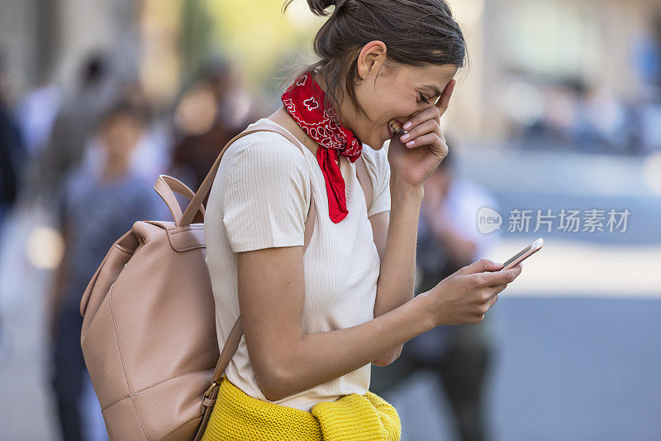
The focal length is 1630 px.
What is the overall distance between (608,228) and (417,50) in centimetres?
90

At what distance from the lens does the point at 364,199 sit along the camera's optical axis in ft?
11.9

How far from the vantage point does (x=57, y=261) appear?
8.53 m

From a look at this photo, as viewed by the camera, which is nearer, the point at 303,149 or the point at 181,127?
the point at 303,149

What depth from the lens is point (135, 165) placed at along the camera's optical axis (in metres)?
8.69

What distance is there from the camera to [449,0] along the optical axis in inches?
145

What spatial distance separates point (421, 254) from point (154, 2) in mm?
37303

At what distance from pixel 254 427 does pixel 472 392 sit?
487 centimetres

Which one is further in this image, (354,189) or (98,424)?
(98,424)

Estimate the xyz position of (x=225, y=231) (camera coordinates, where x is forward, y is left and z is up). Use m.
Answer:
(3.22, 0.21, -0.02)

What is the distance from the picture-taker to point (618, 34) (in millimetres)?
53750

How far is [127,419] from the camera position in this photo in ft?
11.1

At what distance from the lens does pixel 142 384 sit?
3365 mm

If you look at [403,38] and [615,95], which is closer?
[403,38]

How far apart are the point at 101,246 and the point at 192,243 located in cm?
451

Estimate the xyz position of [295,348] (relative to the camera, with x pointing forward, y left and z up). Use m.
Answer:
(3.16, 0.07, -0.25)

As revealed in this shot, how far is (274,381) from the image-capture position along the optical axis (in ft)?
10.4

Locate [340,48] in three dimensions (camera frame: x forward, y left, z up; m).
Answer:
(3.42, -0.02, 0.36)

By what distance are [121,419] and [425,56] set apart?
3.22 feet

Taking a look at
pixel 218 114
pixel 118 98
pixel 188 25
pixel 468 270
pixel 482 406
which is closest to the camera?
pixel 468 270

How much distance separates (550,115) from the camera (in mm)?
29797

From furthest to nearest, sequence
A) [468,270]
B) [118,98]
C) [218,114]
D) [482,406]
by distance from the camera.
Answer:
[218,114] → [118,98] → [482,406] → [468,270]

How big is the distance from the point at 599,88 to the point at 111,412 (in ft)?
157
